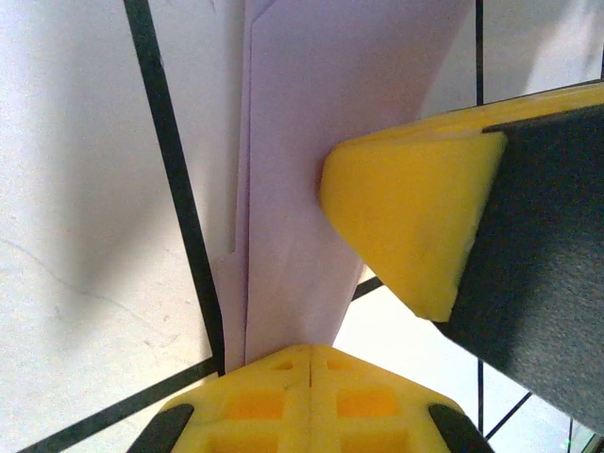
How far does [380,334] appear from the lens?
0.110 meters

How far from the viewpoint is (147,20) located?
6.2 centimetres

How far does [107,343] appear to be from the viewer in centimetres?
6.7

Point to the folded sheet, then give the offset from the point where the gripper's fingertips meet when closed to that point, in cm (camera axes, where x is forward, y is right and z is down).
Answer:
(311,142), offset (-0.9, 0.1, -5.4)

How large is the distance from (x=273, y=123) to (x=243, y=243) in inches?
1.02

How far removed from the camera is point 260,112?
3.00 inches

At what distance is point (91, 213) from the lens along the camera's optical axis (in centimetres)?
6.2

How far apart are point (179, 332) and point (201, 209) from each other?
2.5 cm

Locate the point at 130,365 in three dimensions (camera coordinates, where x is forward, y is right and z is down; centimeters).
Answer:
(7.0, -3.2, 2.6)

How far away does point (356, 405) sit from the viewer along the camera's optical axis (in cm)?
7.2

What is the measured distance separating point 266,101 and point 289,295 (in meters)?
0.044

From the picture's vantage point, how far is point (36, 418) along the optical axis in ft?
0.206

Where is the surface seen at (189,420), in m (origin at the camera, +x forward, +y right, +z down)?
(0.060, -0.018, 0.031)

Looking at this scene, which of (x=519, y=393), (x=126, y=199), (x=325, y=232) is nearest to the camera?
(x=126, y=199)

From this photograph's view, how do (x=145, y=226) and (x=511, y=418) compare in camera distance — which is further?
(x=511, y=418)

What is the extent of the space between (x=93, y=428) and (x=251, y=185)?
5.5cm

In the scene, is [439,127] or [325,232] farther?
[325,232]

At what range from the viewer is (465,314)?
0.061 m
